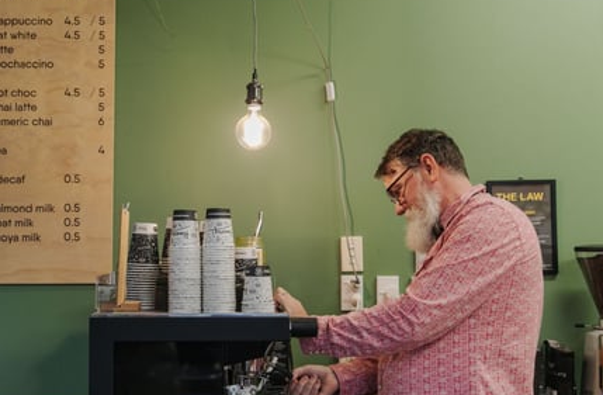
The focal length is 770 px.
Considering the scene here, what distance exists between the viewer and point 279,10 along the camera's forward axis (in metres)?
2.90

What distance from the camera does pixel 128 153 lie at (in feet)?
9.25

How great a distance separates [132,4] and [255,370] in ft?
5.06

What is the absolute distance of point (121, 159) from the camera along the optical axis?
282 centimetres

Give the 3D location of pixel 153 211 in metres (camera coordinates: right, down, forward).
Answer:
(-0.54, 0.05, 2.82)

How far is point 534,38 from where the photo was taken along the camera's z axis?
297 centimetres

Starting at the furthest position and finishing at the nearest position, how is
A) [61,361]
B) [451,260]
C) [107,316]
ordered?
[61,361], [451,260], [107,316]

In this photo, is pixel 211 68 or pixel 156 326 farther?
pixel 211 68

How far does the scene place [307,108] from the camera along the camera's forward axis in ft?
9.49

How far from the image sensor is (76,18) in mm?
2810

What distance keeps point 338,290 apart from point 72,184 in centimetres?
104

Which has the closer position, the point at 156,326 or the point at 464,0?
the point at 156,326

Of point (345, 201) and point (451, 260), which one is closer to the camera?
point (451, 260)

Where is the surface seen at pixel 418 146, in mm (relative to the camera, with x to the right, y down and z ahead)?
(351, -152, 2351)

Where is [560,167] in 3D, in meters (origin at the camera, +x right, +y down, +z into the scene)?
(0.97, -0.11, 2.96)

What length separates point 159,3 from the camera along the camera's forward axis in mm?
2868

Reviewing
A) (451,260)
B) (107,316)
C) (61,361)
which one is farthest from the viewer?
(61,361)

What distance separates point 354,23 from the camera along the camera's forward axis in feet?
9.60

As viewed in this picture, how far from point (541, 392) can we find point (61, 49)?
2.12m

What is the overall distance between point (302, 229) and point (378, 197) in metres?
0.31

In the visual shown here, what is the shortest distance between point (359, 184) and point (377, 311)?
2.90 ft

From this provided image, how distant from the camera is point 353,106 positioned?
2.91m

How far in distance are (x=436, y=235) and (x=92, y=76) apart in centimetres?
136
